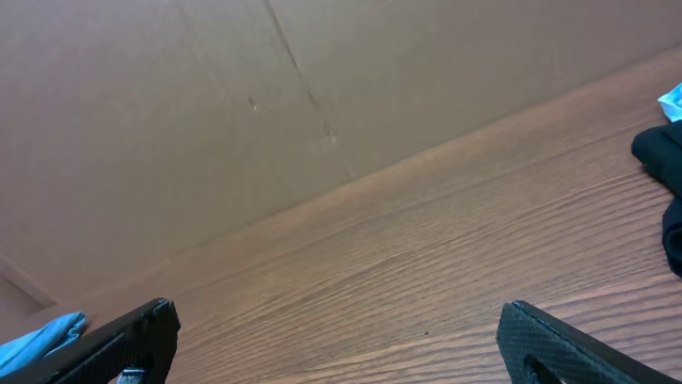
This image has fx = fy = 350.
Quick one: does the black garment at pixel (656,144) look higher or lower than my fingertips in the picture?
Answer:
higher
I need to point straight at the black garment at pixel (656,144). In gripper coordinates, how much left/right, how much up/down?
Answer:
295 millimetres to the right; 22 millimetres down
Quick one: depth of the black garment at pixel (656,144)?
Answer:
about 318 millimetres
